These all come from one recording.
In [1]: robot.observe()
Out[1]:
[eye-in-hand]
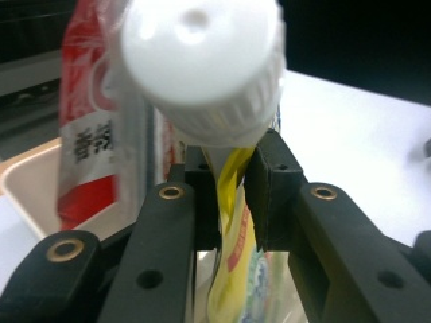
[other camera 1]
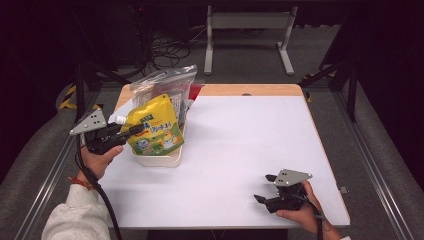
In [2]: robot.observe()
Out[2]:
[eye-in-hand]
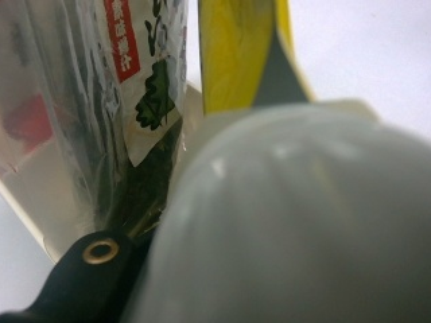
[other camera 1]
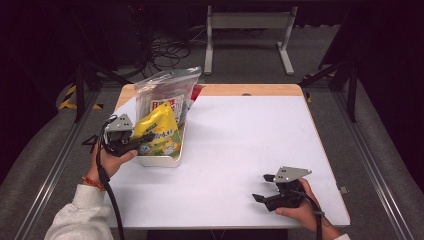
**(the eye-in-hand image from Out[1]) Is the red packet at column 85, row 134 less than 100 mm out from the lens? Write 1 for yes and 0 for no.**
0

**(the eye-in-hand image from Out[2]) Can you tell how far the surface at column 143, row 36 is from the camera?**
104 mm.

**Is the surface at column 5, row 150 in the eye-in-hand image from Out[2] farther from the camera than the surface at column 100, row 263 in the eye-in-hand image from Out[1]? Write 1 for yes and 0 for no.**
1

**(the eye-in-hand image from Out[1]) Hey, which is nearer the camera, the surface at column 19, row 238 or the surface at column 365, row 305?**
The surface at column 365, row 305.

